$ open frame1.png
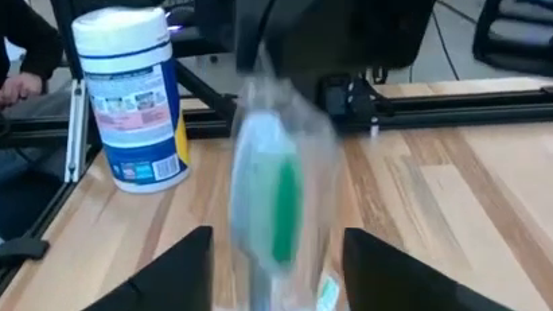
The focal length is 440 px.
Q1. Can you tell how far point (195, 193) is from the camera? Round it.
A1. 55 centimetres

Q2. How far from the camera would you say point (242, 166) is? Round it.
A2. 8 centimetres

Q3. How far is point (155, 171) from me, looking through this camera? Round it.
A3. 54 centimetres

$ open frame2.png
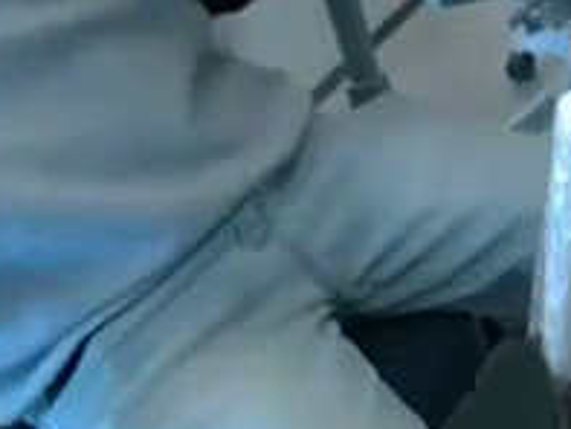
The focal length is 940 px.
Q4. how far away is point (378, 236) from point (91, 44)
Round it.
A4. 28 centimetres

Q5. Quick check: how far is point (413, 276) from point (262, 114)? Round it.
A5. 20 centimetres

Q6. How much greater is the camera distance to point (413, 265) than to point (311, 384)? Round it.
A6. 11 centimetres

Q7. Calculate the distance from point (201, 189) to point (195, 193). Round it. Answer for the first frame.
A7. 1 centimetre

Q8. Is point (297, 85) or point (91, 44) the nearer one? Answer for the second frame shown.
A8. point (91, 44)

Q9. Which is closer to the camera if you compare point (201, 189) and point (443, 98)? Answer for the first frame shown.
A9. point (201, 189)

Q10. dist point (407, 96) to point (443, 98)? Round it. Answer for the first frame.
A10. 6 centimetres

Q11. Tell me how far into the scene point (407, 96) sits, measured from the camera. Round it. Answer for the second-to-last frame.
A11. 76 centimetres

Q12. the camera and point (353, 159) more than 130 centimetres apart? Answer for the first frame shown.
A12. no

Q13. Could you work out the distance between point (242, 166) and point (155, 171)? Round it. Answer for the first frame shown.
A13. 48 centimetres

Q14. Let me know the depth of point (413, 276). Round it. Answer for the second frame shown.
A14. 82 centimetres

